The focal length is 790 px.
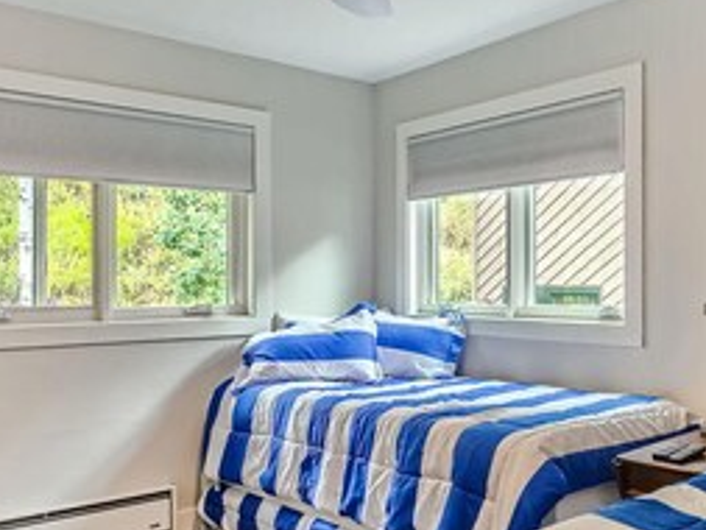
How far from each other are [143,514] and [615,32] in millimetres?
2884

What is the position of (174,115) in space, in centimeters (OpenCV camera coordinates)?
(-79, -68, 380)

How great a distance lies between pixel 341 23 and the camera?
353 cm

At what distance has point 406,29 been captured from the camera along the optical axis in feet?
11.7

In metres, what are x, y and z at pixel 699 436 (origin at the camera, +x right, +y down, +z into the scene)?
(1.15, 0.57, 2.47)

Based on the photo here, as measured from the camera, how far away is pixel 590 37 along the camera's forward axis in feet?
10.7

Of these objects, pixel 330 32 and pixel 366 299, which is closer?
pixel 330 32

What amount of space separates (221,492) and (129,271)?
1079 mm

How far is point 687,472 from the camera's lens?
2071 mm

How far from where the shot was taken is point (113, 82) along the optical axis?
3669mm

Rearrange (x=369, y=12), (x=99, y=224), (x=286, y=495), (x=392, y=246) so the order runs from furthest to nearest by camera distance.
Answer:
(x=392, y=246) → (x=99, y=224) → (x=286, y=495) → (x=369, y=12)

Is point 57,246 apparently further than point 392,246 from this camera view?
No

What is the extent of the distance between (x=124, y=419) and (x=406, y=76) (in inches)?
87.3

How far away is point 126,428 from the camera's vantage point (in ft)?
12.0

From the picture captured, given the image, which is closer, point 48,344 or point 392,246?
point 48,344

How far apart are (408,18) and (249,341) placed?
164cm

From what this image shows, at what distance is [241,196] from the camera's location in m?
4.06

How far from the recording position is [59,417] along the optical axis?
3.49 m

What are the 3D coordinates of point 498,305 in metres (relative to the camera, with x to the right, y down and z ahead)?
(0.73, 0.20, 3.84)

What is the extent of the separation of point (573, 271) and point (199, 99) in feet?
6.31

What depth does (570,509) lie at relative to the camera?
228cm

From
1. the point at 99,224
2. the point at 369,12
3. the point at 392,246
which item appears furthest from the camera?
the point at 392,246

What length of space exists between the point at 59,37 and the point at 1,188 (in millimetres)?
676
